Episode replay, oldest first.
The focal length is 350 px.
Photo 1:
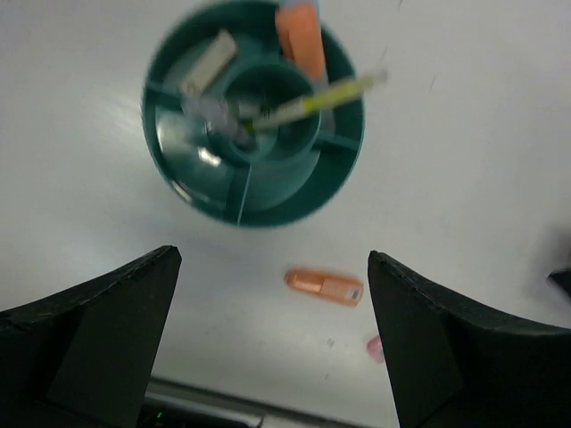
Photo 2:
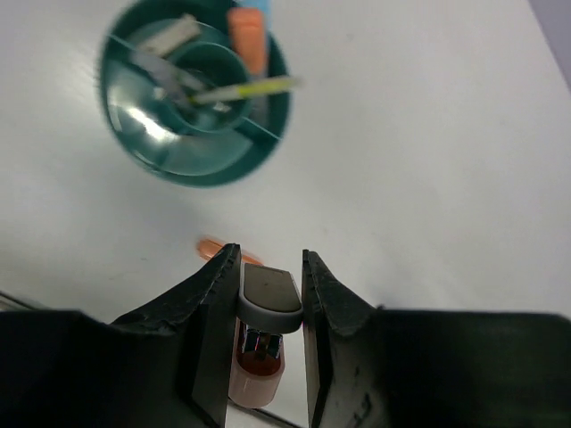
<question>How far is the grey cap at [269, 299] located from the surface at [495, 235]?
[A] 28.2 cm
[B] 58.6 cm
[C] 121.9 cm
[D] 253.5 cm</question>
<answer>[B]</answer>
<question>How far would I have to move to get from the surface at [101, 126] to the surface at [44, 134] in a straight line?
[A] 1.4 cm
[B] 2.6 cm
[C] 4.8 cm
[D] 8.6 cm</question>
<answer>[C]</answer>
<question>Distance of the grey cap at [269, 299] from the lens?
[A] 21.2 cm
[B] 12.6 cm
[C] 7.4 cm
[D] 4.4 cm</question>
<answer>[B]</answer>
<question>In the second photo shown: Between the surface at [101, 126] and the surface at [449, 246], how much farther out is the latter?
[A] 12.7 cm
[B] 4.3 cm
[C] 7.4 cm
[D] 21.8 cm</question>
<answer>[D]</answer>
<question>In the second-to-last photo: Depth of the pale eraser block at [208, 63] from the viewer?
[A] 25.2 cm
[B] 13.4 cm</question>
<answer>[A]</answer>
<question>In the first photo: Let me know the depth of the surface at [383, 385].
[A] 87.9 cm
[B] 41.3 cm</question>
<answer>[B]</answer>
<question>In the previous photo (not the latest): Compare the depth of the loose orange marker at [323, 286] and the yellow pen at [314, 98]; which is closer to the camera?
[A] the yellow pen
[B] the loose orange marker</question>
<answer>[A]</answer>
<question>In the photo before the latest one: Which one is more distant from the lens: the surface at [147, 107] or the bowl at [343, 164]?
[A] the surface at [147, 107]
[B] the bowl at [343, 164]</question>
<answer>[B]</answer>
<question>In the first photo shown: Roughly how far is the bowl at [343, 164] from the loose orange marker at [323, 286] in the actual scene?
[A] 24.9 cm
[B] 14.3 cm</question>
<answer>[B]</answer>
